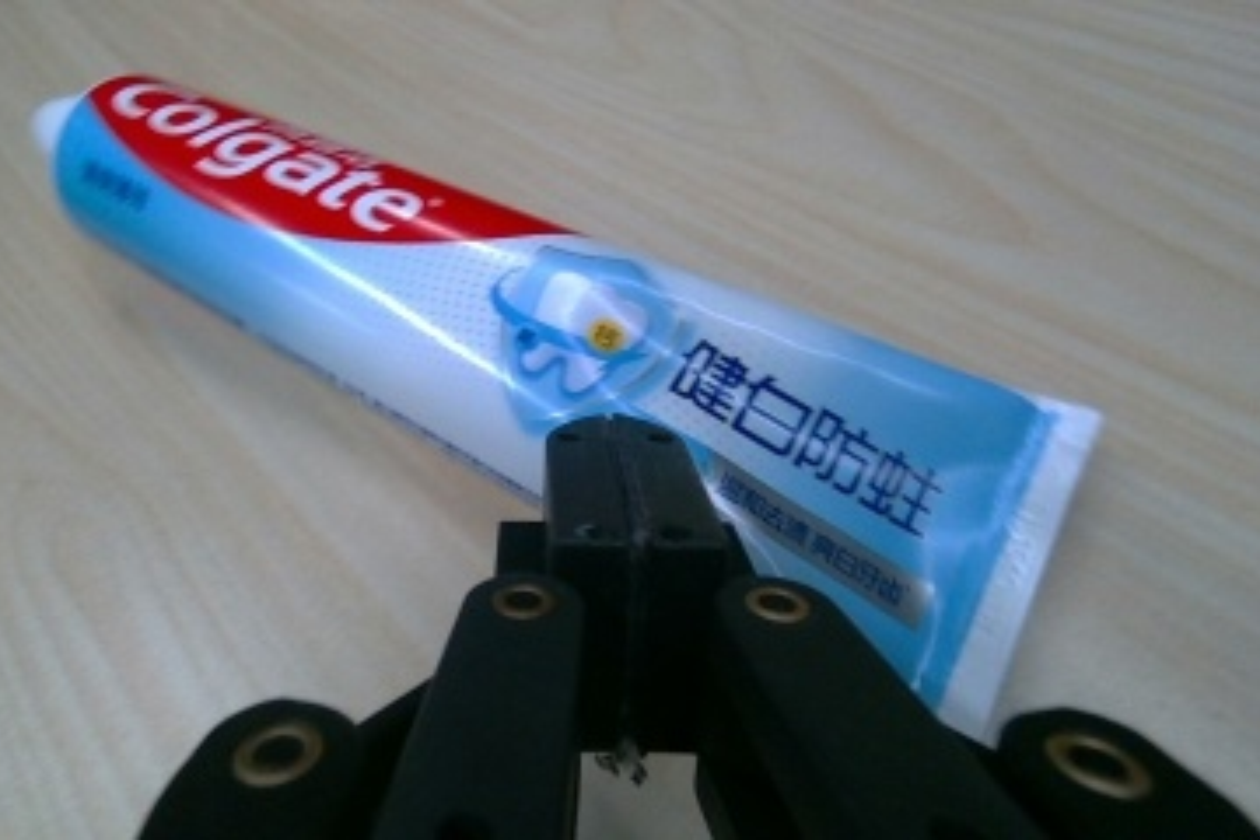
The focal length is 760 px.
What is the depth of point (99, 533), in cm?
14.2
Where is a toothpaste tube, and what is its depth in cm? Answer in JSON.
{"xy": [491, 306], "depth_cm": 11.7}
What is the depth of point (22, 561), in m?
0.141
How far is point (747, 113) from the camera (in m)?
0.170
